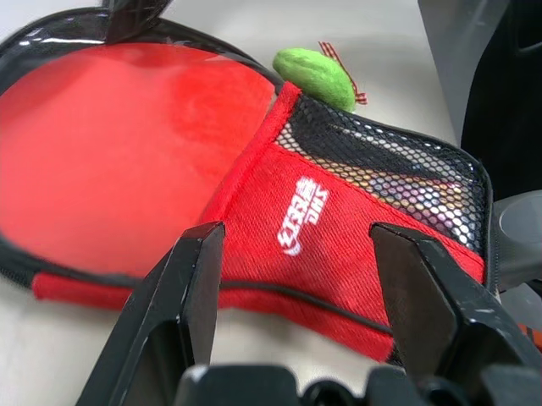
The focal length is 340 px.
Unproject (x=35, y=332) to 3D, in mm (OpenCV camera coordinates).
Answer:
(-98, 53, 138)

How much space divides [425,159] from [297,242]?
9.5 centimetres

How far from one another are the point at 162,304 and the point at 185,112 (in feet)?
0.460

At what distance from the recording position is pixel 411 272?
78mm

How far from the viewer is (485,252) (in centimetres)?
15.5

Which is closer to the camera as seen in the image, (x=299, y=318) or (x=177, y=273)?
(x=177, y=273)

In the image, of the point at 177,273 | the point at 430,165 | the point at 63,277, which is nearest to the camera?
the point at 177,273

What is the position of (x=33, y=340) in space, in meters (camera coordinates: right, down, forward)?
(-0.098, 0.056, 0.137)

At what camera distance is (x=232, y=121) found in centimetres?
18.4

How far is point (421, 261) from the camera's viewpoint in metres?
0.074

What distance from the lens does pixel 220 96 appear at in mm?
192

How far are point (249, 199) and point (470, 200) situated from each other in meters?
0.116

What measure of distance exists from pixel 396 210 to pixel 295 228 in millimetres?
53

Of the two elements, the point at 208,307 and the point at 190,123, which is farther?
the point at 190,123

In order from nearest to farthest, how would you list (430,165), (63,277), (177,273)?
(177,273), (63,277), (430,165)

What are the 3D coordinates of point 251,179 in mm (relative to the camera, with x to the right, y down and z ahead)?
(-9, -13, 160)

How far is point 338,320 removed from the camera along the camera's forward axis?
0.443 ft

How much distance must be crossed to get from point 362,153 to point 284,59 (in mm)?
85

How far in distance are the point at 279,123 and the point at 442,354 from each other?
14.5 cm

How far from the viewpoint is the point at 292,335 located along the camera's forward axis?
0.149 meters

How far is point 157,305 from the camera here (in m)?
0.063

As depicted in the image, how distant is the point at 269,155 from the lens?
0.557 feet
